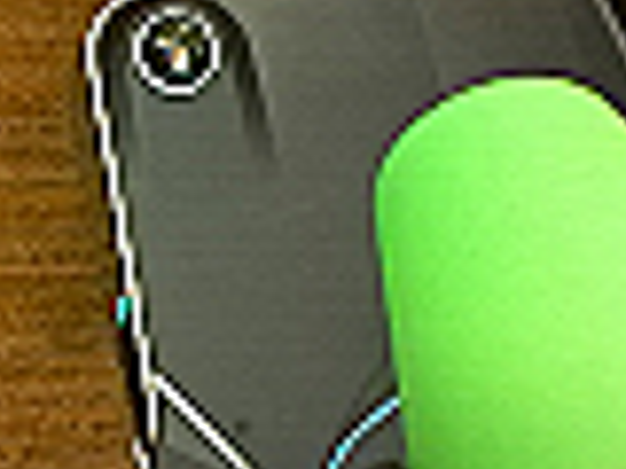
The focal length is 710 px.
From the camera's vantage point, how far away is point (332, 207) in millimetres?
449

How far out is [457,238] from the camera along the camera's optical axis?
133 mm

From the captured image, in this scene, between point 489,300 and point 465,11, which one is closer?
point 489,300

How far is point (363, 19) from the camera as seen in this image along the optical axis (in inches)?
19.06

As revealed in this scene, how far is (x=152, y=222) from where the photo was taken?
1.393 ft

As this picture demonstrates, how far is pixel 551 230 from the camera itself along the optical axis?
12.1cm

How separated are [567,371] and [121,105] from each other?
379mm

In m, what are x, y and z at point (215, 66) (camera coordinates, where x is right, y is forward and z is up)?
(-0.063, 0.449, 0.108)

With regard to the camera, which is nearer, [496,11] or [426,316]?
[426,316]

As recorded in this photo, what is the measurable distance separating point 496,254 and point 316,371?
1.017 feet

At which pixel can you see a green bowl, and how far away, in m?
[622, 332], 0.106 m

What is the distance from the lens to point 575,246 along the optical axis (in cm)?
11.8

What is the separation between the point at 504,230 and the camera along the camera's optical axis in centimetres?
12.6

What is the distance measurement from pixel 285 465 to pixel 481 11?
37.8cm

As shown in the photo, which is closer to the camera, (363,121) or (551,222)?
(551,222)

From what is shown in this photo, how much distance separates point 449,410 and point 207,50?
0.369 m

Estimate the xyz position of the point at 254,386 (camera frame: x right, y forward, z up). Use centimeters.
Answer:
(-3.4, 41.5, -8.7)

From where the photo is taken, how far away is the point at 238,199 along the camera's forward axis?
1.439ft
